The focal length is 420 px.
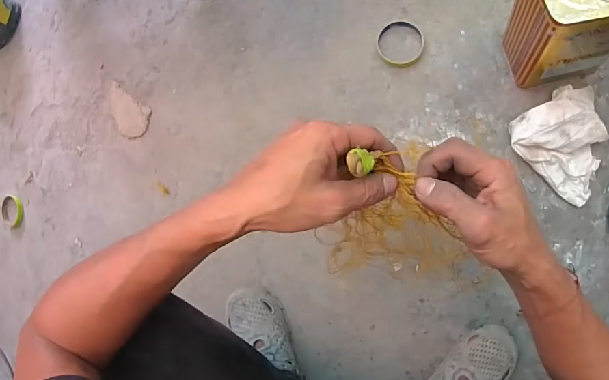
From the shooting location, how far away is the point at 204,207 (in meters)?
0.290

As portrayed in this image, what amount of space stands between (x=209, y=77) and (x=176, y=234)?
1.879ft

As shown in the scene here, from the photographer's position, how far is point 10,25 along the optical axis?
3.268 ft

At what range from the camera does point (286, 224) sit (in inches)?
11.21

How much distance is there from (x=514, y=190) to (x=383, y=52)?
475mm

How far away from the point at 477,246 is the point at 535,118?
386mm

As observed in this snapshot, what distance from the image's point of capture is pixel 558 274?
0.953ft

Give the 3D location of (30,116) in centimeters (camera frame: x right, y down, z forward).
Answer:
(-74.9, -17.9, 95.4)

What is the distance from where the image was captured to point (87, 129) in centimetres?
87.7

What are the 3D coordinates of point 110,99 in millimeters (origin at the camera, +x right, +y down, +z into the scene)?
(-439, -195, 857)

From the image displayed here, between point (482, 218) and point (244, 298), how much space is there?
0.493m

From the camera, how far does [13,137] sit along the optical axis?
3.185 ft

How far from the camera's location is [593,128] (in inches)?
21.22

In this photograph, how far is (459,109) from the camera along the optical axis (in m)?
0.653

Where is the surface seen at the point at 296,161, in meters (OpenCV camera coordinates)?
(-0.005, -0.019, 0.282)

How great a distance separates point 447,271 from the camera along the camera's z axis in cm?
64.1
